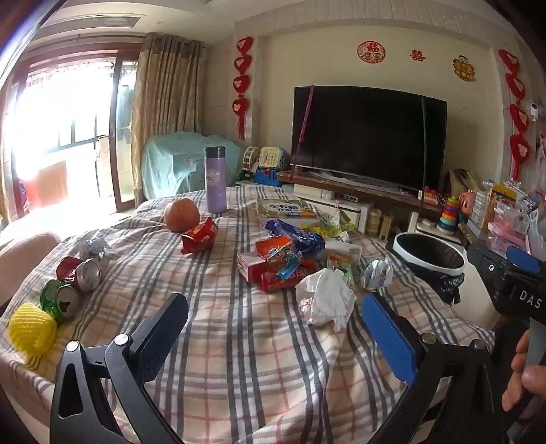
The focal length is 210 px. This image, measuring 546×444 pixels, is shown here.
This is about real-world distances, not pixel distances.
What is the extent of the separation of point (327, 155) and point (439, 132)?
0.92 metres

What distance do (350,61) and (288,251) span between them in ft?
6.27

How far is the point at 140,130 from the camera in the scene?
1.69 m

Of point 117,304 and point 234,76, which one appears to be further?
point 234,76

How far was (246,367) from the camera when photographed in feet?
0.64

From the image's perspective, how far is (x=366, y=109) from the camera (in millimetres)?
1235

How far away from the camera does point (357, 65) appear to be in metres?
1.26

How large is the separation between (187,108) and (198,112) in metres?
0.18

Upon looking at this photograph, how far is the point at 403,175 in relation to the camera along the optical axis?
127.2 cm

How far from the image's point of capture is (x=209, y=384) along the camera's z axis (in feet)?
0.56

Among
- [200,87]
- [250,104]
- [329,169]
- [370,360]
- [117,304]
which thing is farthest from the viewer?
[200,87]

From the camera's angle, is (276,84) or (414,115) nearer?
(414,115)

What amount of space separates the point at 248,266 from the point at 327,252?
5.86 inches

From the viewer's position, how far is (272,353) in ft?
0.70

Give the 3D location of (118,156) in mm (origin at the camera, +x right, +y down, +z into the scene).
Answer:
(-1727, -861, 1721)

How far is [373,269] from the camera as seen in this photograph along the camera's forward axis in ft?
1.03

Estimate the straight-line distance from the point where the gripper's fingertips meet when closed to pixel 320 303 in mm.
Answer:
130

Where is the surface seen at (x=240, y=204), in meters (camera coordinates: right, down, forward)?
(-0.118, -0.099, 0.684)

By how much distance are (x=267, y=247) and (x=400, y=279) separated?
256 millimetres

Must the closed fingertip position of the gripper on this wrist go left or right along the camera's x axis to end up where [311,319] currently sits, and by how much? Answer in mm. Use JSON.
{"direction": "right", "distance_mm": 44}

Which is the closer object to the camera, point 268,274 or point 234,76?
point 268,274

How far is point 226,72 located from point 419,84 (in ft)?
6.79

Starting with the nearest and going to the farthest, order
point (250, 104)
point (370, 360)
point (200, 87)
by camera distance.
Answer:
point (370, 360) → point (250, 104) → point (200, 87)

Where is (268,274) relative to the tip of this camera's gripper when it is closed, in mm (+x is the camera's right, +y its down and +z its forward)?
(-12, 25, 184)

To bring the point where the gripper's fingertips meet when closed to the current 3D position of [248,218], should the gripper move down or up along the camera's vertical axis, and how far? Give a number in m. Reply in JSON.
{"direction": "up", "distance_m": 0.081}

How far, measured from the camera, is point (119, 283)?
0.28m

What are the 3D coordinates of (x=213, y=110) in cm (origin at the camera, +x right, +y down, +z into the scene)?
(-77.7, -155.1, 222.4)
